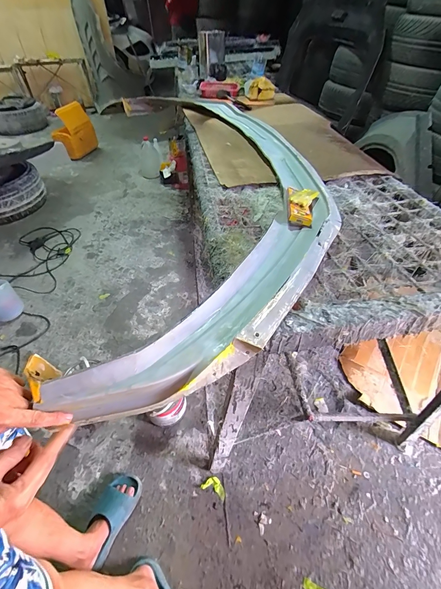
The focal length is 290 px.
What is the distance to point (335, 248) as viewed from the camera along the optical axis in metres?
0.64

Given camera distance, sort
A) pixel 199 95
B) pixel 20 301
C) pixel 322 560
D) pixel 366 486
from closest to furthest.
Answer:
1. pixel 322 560
2. pixel 366 486
3. pixel 20 301
4. pixel 199 95

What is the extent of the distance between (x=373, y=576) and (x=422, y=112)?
2539 mm

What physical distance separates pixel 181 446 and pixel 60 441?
0.84 m

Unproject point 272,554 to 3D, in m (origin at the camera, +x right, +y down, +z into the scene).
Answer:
(0.161, 0.795, 0.887)

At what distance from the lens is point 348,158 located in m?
0.99

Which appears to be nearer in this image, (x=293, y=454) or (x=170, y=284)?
(x=293, y=454)

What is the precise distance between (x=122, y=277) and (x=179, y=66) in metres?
1.78

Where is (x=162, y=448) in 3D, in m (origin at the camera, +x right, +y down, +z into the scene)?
(-0.218, 0.579, 1.088)

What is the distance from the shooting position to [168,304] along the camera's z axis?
61.68 inches

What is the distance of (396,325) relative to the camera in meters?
0.47

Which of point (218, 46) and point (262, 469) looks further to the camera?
point (218, 46)

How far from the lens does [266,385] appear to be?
4.059 feet

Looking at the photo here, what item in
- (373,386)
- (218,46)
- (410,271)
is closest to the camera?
(410,271)

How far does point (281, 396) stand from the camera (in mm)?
1212

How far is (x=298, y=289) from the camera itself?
1.630 ft

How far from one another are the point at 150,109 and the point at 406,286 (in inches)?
66.22

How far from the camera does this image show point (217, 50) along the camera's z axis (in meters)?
2.03

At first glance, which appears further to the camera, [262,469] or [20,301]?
[20,301]

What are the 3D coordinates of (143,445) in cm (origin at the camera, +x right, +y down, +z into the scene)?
(-29.0, 57.0, 109.1)

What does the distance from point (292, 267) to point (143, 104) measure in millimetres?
1582

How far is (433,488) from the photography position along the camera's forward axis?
0.99 m

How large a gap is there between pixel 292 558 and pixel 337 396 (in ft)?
1.85
